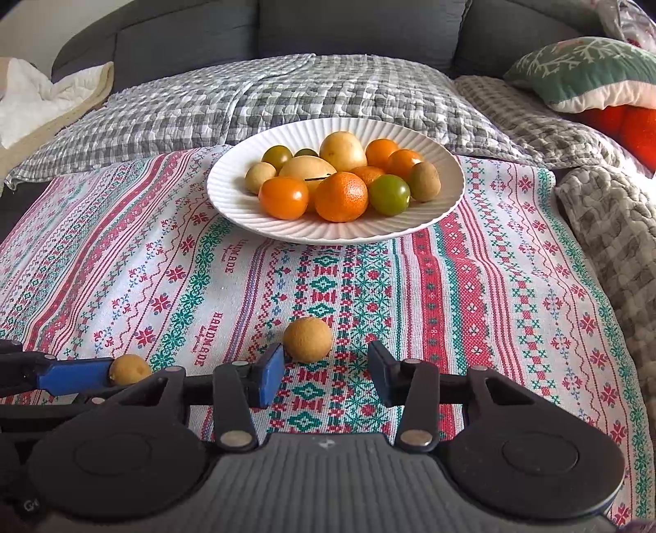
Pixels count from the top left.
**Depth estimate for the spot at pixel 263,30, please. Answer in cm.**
Close to 64.4 cm.

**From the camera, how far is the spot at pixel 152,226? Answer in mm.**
Close to 240 mm.

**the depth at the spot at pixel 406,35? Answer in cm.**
Somewhere near 55.8 cm.

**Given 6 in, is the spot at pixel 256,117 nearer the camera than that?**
nope

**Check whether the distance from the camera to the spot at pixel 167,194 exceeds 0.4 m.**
nope

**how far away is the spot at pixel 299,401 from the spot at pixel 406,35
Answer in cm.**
Roughly 81.0 cm in a straight line.

